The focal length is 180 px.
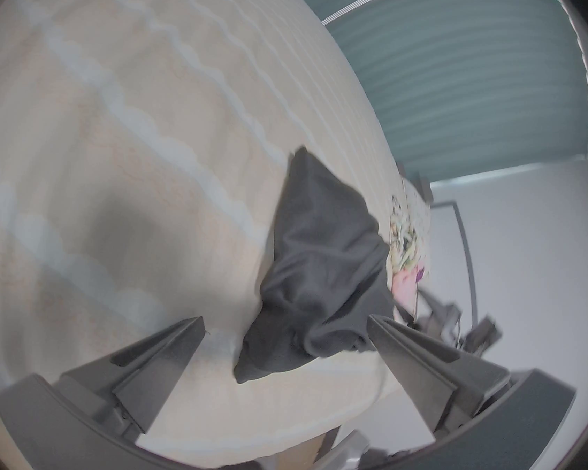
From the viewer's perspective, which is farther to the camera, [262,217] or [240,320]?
[262,217]

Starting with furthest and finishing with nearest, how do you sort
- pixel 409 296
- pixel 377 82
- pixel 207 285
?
pixel 377 82 > pixel 409 296 > pixel 207 285

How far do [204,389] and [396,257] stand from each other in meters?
0.56

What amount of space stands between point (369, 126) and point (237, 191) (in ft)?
2.39

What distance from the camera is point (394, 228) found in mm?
555

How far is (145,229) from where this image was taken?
0.231 feet

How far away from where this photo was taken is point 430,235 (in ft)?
4.33

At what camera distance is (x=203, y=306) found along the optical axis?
0.09m

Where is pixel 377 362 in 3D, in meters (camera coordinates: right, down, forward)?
(0.199, 0.297, 0.353)

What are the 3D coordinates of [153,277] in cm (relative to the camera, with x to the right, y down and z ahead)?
(-6.7, 2.1, 7.1)

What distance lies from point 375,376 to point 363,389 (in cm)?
9.6

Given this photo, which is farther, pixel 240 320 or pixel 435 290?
pixel 435 290

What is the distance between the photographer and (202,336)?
0.280 ft

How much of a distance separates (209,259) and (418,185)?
206.0cm

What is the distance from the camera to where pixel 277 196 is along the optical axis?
0.15 metres

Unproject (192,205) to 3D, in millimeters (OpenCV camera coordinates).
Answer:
(-56, -17, 92)

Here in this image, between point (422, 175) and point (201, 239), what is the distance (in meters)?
2.17

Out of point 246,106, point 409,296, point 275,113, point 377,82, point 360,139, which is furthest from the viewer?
point 377,82

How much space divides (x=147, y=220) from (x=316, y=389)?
0.22 meters

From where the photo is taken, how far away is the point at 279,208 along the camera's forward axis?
14.9 cm

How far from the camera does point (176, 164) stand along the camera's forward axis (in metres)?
0.09

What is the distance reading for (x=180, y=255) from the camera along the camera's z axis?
0.273ft

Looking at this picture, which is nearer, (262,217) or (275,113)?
(262,217)
